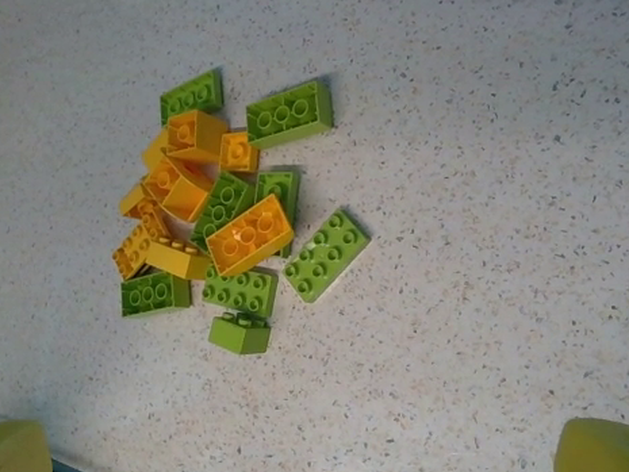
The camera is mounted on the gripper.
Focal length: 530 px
> Panning which way, left or right, would bring the studded green brick at pixel (160, 291) through the centre of the view before it exits?
Left
> After a quarter turn to the right, which edge would the small green brick at pixel (202, 93) be closer to, the bottom or top?
Top
> If this photo were flipped horizontally, would the small green brick at pixel (202, 93) appear on the left or right side of the gripper?
Right
> Using top-left origin pixel coordinates, which of the studded green brick at pixel (160, 291) or the small green brick at pixel (202, 93) has the minimum vertical coordinate?
The small green brick
